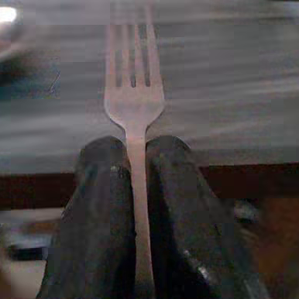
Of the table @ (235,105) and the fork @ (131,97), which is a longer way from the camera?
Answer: I'd go with the table.
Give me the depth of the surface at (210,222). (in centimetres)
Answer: That's 6.5 centimetres.
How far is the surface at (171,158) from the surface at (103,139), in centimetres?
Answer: About 2.5 centimetres apart.
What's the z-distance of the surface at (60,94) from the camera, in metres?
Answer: Depth: 0.206 metres.
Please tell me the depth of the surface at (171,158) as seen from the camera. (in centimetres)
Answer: I'd say 8.4 centimetres.
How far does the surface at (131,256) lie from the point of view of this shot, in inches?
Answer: 2.4 inches.
